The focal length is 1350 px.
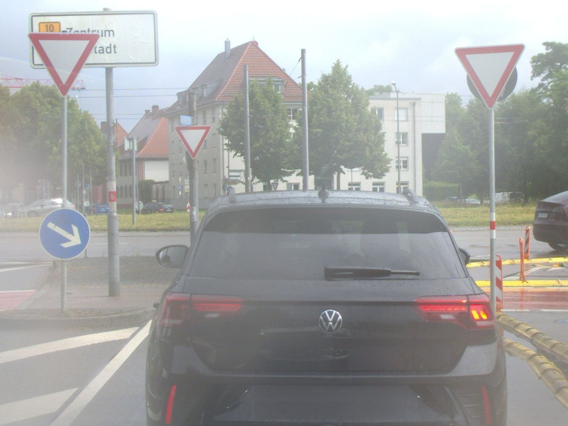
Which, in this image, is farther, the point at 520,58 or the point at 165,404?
the point at 520,58

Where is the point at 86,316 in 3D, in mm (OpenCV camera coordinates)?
(-891, 463, 6063)

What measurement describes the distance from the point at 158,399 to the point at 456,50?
10284mm

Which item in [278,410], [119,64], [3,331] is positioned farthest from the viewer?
[119,64]

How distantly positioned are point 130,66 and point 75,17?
41.9 inches

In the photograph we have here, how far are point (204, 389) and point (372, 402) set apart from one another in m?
0.76

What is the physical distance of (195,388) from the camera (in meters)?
6.10

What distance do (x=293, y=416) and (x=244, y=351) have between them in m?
0.37

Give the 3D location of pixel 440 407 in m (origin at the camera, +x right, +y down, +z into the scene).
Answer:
(0.71, 0.87, 6.09)

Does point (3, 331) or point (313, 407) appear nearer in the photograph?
point (313, 407)

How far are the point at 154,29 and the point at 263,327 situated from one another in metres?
14.1

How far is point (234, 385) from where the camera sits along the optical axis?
20.0 feet

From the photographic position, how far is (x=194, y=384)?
20.1 feet

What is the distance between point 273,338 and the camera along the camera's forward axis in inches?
239

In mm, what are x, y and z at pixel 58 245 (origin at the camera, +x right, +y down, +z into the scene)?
(-2578, 363, 15412)

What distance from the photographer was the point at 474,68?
51.5ft

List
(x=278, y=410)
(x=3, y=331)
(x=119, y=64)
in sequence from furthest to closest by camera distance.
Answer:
(x=119, y=64) > (x=3, y=331) > (x=278, y=410)

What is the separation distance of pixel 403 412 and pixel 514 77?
10.1 meters

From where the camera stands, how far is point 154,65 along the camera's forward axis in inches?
777

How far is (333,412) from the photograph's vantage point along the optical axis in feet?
19.8

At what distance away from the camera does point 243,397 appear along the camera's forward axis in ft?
20.0

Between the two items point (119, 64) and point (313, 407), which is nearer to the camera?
point (313, 407)

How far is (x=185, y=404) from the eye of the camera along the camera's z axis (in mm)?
6150
